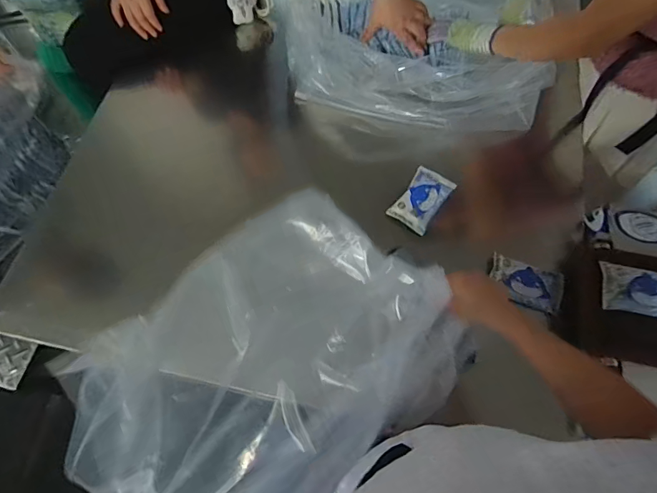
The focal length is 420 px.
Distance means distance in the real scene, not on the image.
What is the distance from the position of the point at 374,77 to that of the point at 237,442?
736mm

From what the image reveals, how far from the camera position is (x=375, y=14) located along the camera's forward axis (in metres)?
0.964

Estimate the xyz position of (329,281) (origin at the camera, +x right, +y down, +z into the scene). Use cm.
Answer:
(0.1, 6.1, 73.4)

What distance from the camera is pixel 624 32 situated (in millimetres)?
806

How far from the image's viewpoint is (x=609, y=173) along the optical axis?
103.5 centimetres

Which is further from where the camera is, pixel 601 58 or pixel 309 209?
pixel 601 58

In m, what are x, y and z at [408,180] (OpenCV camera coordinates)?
(0.179, -0.147, 0.944)

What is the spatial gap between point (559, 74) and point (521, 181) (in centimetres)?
43.4

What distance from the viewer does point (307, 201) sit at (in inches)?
27.85

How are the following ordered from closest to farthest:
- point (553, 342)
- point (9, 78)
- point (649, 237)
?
point (553, 342) < point (649, 237) < point (9, 78)

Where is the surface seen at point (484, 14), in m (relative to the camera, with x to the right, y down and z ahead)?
(0.387, -0.577, 1.053)

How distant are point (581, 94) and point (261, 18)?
2.712 ft

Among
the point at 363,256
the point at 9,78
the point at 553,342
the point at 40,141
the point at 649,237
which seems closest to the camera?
the point at 553,342

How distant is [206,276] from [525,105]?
815 millimetres

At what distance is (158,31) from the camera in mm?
1018

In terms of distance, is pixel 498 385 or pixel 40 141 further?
pixel 40 141

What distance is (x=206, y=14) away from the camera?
1.095 metres

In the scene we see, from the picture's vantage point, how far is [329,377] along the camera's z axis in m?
0.588

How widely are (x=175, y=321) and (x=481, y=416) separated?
59.0 centimetres

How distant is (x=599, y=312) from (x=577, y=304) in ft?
0.156

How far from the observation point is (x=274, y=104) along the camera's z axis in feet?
3.373

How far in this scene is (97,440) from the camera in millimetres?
628

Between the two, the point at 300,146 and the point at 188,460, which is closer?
the point at 188,460
